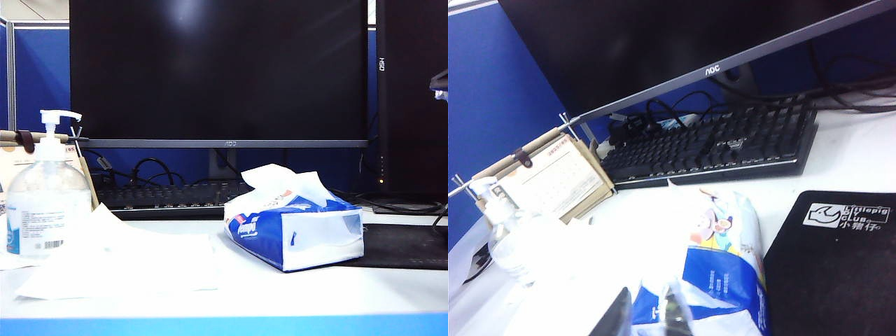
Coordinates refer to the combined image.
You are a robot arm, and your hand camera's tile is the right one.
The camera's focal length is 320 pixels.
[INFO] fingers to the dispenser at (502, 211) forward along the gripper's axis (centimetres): 25.6
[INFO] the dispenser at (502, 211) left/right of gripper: left
